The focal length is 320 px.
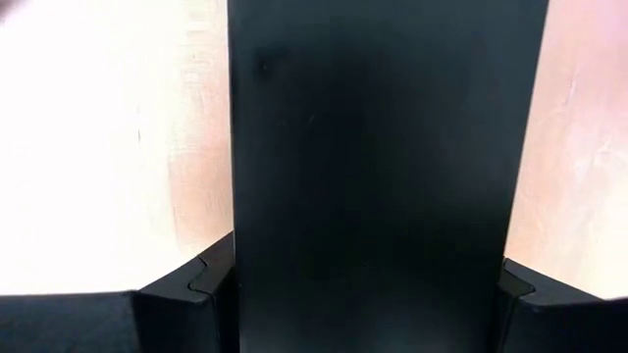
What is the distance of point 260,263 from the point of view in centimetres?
6.4

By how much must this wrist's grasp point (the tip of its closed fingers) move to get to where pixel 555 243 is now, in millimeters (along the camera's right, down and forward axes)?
(74, 4, 1)

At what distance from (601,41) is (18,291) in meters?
0.206

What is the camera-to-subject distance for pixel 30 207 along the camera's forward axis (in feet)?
0.336

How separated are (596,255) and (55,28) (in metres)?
0.190

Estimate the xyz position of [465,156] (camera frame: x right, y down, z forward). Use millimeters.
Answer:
(27, -4, 58)

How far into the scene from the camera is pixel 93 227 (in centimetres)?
10.3

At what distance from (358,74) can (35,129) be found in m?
0.103

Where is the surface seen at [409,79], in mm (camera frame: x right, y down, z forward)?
(16, -17, 55)

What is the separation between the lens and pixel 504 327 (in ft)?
0.204

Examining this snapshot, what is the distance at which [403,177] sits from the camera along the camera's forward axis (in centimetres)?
5.9

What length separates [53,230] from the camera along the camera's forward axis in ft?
0.341

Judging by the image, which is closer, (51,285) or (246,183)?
(246,183)

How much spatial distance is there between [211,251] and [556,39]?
0.378ft

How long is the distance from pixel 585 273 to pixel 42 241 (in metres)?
0.190

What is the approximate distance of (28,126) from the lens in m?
0.097

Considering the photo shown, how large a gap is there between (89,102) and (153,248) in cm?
5.0

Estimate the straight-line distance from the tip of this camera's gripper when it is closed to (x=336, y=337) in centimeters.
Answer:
4.5

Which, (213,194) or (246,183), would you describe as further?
(213,194)

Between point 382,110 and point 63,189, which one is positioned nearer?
point 382,110

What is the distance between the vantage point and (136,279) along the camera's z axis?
10.7cm

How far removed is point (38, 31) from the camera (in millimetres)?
90

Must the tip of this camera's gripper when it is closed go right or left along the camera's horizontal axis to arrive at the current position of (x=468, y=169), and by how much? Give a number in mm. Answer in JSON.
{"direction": "right", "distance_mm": 18}

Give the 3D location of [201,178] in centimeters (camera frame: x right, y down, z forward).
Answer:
(-3.7, 0.0, 10.2)
